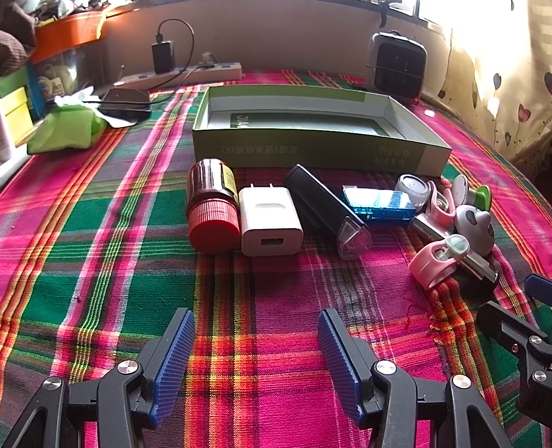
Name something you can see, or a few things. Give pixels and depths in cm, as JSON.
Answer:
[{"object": "white charger", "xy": [270, 221], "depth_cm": 14.3}, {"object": "red-capped bottle", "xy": [211, 205], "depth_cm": 13.7}]

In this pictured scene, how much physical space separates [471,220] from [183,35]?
0.677 m

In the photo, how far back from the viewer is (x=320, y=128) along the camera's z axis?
0.288 metres

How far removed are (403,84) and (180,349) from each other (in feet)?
1.749

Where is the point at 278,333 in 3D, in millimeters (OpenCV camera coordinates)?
(2, 50, 118)

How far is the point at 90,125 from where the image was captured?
23.4 cm

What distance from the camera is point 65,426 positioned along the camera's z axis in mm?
39

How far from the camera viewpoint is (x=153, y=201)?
7.15 inches

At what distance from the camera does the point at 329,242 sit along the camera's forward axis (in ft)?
0.532

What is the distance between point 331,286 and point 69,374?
143 millimetres

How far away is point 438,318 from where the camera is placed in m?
0.125

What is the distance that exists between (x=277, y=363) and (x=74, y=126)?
0.305 meters

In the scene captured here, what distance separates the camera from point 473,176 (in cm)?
25.8

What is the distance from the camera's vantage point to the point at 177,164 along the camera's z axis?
0.219 meters

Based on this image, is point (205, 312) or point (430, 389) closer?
point (430, 389)

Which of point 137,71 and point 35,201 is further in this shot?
point 137,71

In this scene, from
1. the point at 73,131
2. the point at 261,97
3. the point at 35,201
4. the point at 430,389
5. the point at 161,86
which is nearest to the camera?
the point at 430,389

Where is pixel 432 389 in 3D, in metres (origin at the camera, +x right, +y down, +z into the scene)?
(0.050, 0.050, 0.062)
